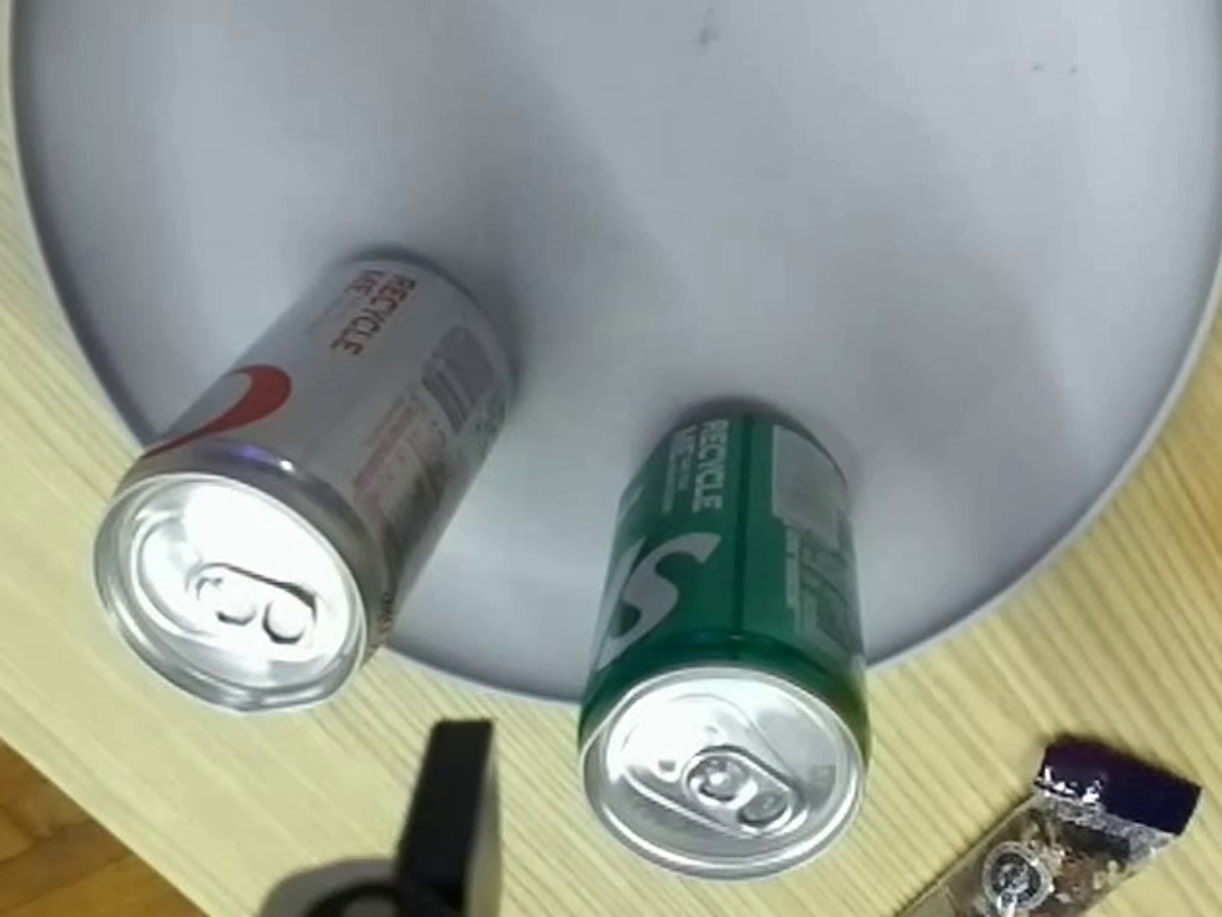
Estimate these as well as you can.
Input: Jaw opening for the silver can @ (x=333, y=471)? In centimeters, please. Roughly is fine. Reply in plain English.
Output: The estimated width of the silver can @ (x=333, y=471) is 5 cm.
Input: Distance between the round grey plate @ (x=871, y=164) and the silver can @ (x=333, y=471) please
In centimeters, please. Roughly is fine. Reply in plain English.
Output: The 3D distance between the round grey plate @ (x=871, y=164) and the silver can @ (x=333, y=471) comes to 14 cm.
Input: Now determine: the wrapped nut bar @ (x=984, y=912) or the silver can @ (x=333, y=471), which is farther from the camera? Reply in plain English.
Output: As for the wrapped nut bar @ (x=984, y=912) and the silver can @ (x=333, y=471), the farther away is the wrapped nut bar.
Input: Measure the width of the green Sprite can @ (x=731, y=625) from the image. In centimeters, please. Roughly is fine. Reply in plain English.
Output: Width-wise, the green Sprite can @ (x=731, y=625) comes in at 5 cm.
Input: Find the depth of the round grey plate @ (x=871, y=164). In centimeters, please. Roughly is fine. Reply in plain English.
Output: The estimated depth of the round grey plate @ (x=871, y=164) from the camera is 30 cm.
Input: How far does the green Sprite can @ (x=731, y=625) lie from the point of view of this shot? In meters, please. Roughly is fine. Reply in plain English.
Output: Seen from the camera, the green Sprite can @ (x=731, y=625) lies at a depth of 0.26 m.
